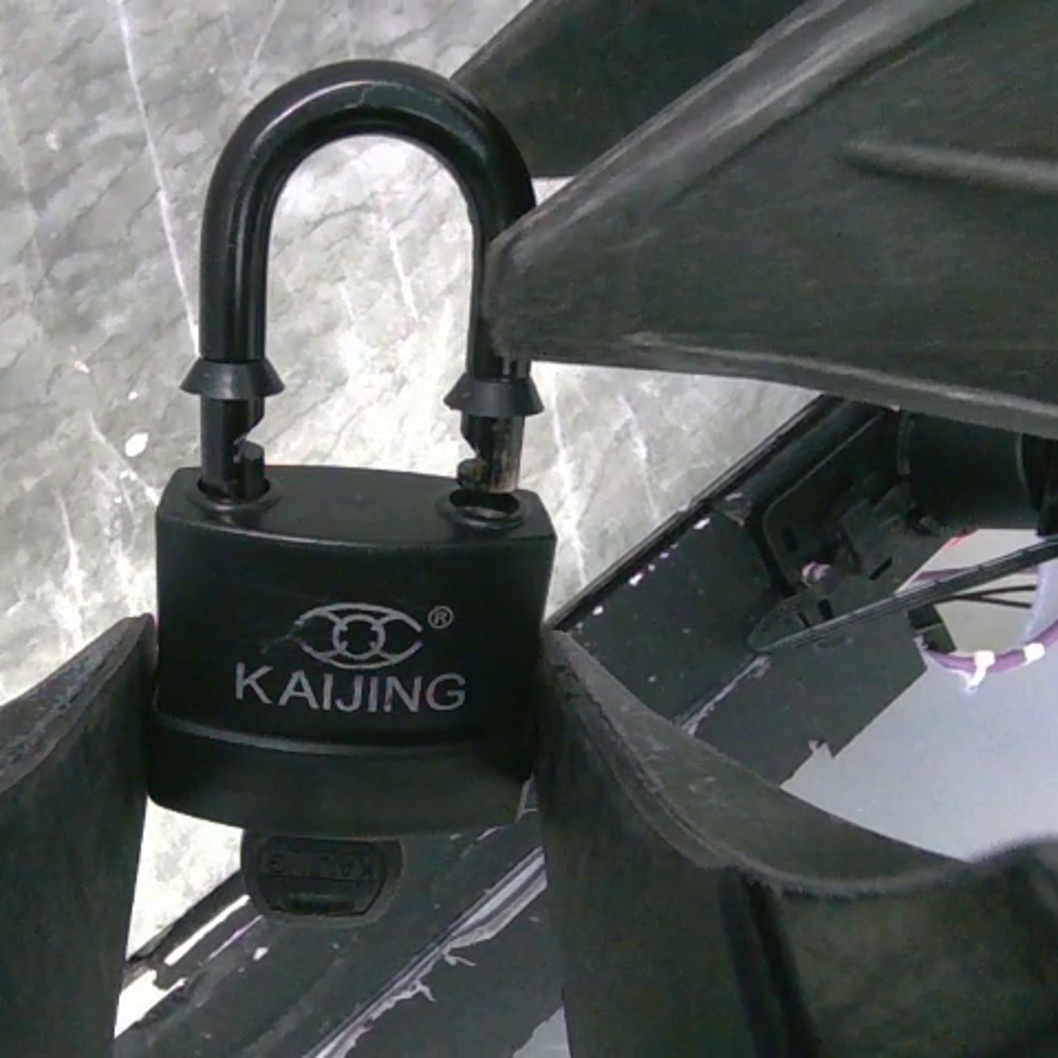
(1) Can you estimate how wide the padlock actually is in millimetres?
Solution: 40 millimeters
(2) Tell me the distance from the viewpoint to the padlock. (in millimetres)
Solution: 117 millimeters
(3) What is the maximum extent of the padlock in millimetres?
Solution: 94 millimeters
